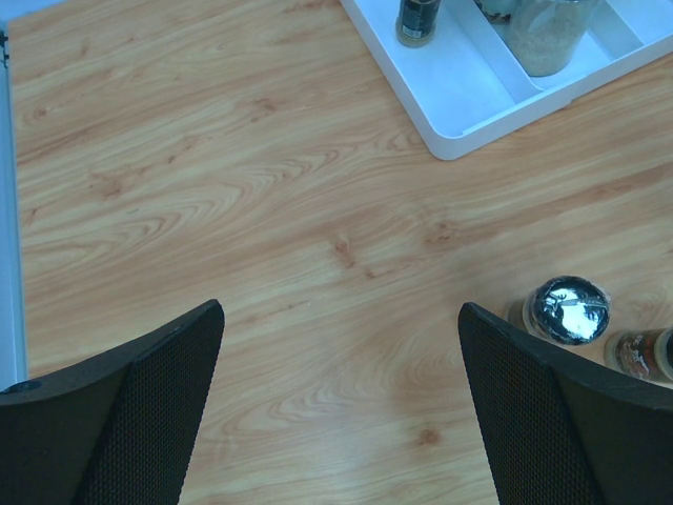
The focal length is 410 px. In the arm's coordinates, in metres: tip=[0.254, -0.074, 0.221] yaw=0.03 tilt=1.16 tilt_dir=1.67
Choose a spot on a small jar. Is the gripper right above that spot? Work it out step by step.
Small jar: at (545, 32)
Where the gripper would land: (380, 350)
Error right in the image ≈ 0.147 m
Error up in the image ≈ 0.252 m
Image right, in the arm's axes = (cos(yaw), sin(yaw)) = (cos(0.03), sin(0.03)) = (1.000, 0.030)
Image up, in the arm's axes = (-sin(yaw), cos(yaw)) = (-0.030, 1.000)
Move = error right × image right + error up × image up = 0.147 × (1.000, 0.030) + 0.252 × (-0.030, 1.000) = (0.139, 0.256) m
Goal = tip + move = (0.254, -0.074) + (0.139, 0.256) = (0.393, 0.182) m
Length of the move = √(0.139² + 0.256²) = 0.291 m
Lined up (within 0.02 m)? 0.291 ≥ 0.02, so no
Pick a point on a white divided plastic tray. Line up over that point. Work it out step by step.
White divided plastic tray: at (464, 88)
Where the gripper would land: (380, 350)
Error right in the image ≈ 0.087 m
Error up in the image ≈ 0.246 m
Image right, in the arm's axes = (cos(yaw), sin(yaw)) = (cos(0.03), sin(0.03)) = (1.000, 0.030)
Image up, in the arm's axes = (-sin(yaw), cos(yaw)) = (-0.030, 1.000)
Move = error right × image right + error up × image up = 0.087 × (1.000, 0.030) + 0.246 × (-0.030, 1.000) = (0.080, 0.249) m
Goal = tip + move = (0.254, -0.074) + (0.080, 0.249) = (0.334, 0.175) m
Length of the move = √(0.080² + 0.249²) = 0.262 m
Already lined up (within 0.02 m)? 0.262 ≥ 0.02, so no
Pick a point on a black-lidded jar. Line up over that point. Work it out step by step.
Black-lidded jar: at (416, 18)
Where the gripper would land: (380, 350)
Error right in the image ≈ 0.044 m
Error up in the image ≈ 0.300 m
Image right, in the arm's axes = (cos(yaw), sin(yaw)) = (cos(0.03), sin(0.03)) = (1.000, 0.030)
Image up, in the arm's axes = (-sin(yaw), cos(yaw)) = (-0.030, 1.000)
Move = error right × image right + error up × image up = 0.044 × (1.000, 0.030) + 0.300 × (-0.030, 1.000) = (0.035, 0.301) m
Goal = tip + move = (0.254, -0.074) + (0.035, 0.301) = (0.289, 0.227) m
Length of the move = √(0.035² + 0.301²) = 0.303 m
Already lined up (within 0.02 m)? 0.303 ≥ 0.02, so no
